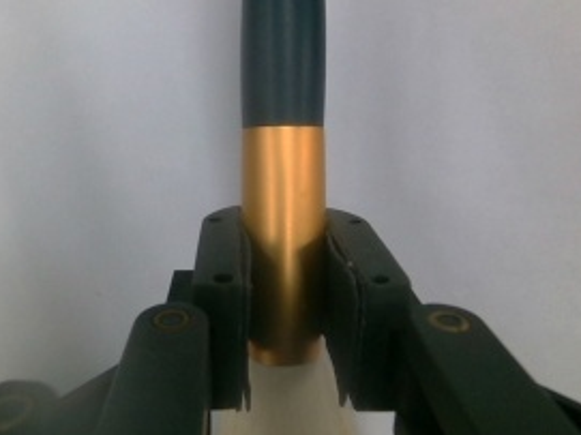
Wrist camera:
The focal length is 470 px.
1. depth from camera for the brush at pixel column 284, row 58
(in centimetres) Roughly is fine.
7 centimetres
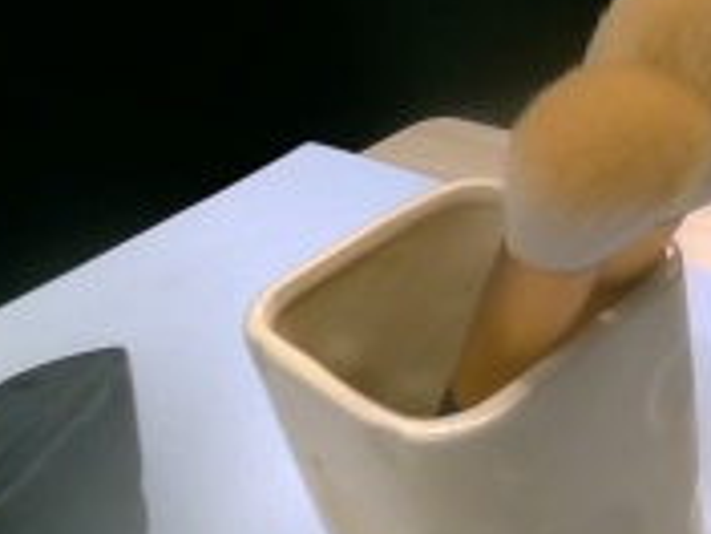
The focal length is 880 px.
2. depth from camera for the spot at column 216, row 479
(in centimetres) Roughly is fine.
33 centimetres
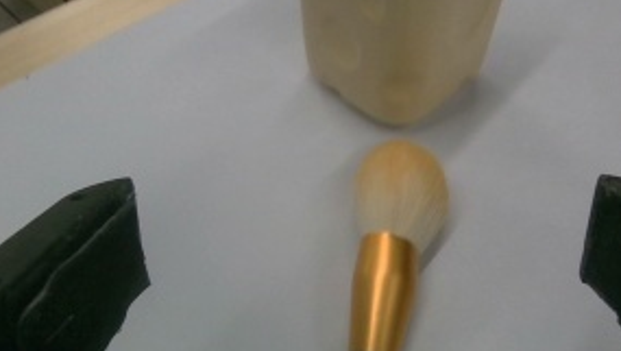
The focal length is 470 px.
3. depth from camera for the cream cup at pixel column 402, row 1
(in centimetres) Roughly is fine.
19 centimetres
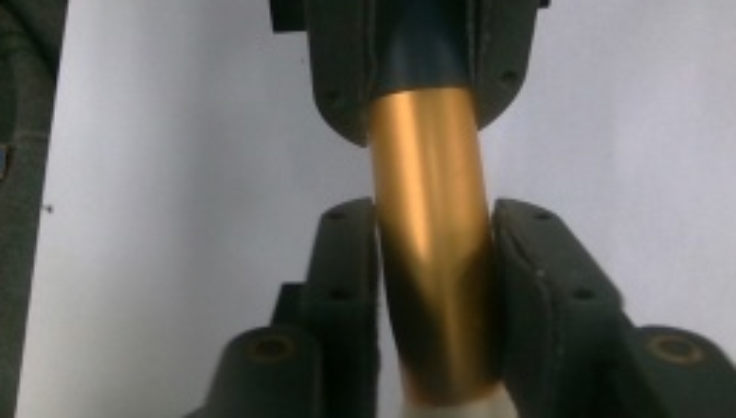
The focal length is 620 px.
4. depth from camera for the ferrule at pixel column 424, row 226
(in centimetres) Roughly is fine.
8 centimetres
